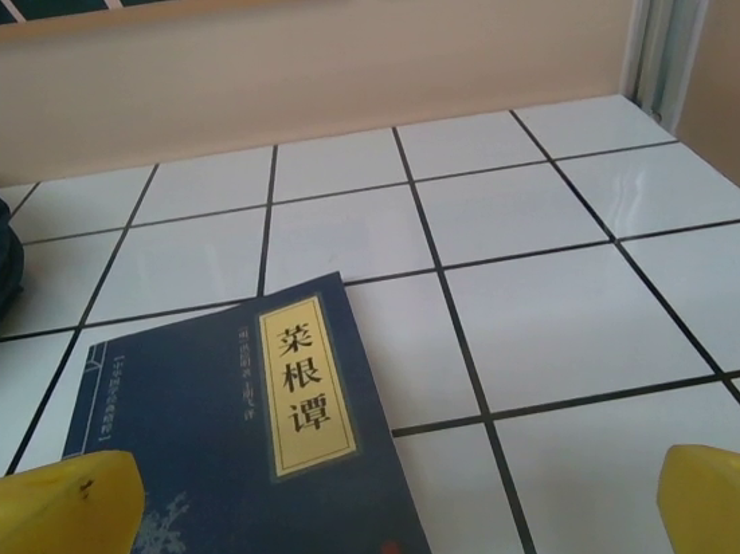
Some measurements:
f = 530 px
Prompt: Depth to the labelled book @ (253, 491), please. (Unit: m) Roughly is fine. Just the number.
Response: 0.19

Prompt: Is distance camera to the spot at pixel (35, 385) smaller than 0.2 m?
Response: no

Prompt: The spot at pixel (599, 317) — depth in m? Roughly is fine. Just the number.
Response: 0.25

